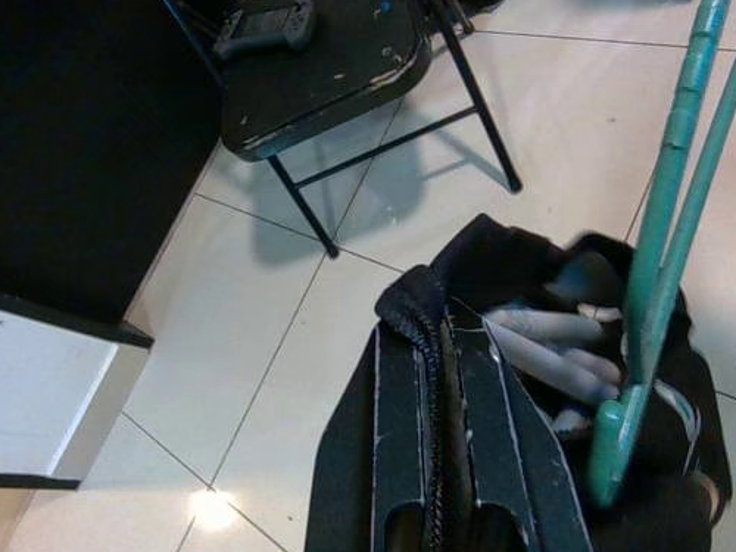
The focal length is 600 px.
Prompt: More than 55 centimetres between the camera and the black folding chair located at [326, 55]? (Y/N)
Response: Y

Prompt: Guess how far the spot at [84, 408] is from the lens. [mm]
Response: 1206 millimetres

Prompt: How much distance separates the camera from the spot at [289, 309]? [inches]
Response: 46.1 inches

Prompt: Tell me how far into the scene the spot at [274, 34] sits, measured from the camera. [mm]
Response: 956 millimetres

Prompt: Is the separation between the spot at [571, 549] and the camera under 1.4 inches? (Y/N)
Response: N

